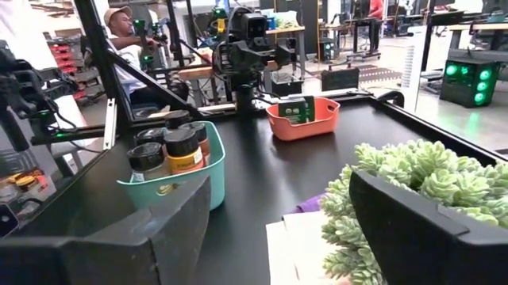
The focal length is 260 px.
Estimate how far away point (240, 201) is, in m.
0.39
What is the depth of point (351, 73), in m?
3.61
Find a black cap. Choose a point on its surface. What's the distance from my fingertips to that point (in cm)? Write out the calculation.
Where the fingertips would meet: at (278, 186), depth ≈ 10.9 cm
Black cap: at (145, 155), depth ≈ 33.7 cm
Ahead = object depth − fingertip depth = 33.7 − 10.9 = 22.8 cm
Right of the fingertips ≈ -15.1 cm
Down from the fingertips ≈ -0.2 cm
Straight-line distance = √(ahead² + right² + down²) = √(22.8² + (-15.1)² + (-0.2)²) = 27.3 cm
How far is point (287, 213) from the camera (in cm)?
35.0
